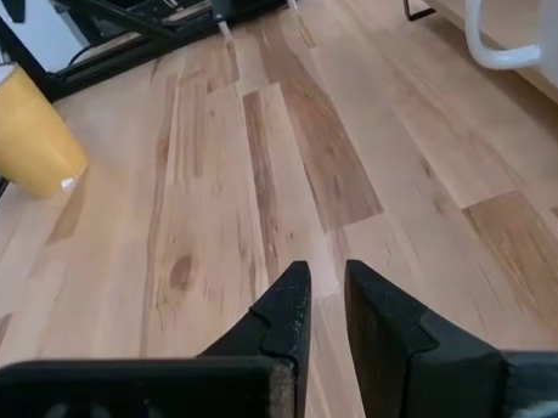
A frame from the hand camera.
Estimate depth: the spot at (376, 38).
A: 43.2 cm
B: 79.2 cm
Answer: A
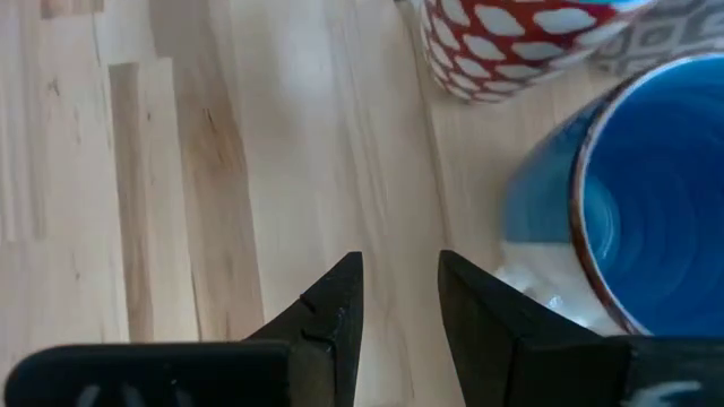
Estimate depth: the spot at (551, 36).
A: 11.4 cm
B: 20.3 cm
Answer: A
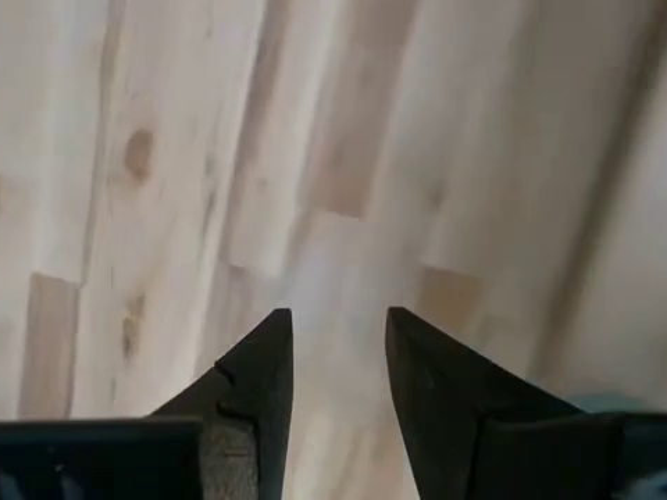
Estimate depth: the spot at (569, 371).
A: 11.7 cm
B: 36.1 cm
C: 17.0 cm
D: 24.8 cm
Answer: D
